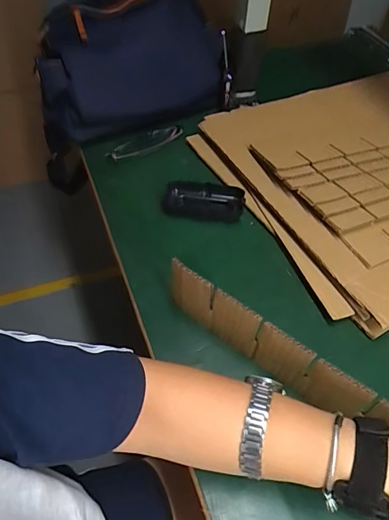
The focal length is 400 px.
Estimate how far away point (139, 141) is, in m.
0.617
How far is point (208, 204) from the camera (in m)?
0.544
